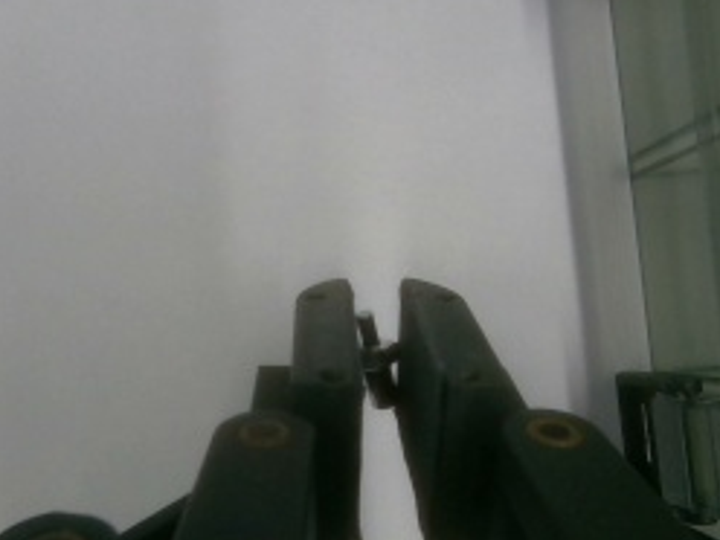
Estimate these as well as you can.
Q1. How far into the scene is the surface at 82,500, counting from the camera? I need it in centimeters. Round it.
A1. 13

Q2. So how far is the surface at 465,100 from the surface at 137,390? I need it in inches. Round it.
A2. 4

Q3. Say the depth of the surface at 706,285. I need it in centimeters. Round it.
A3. 12

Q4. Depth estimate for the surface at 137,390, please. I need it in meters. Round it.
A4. 0.14

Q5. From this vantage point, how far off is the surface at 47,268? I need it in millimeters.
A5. 136

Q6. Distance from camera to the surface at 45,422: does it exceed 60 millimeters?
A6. Yep

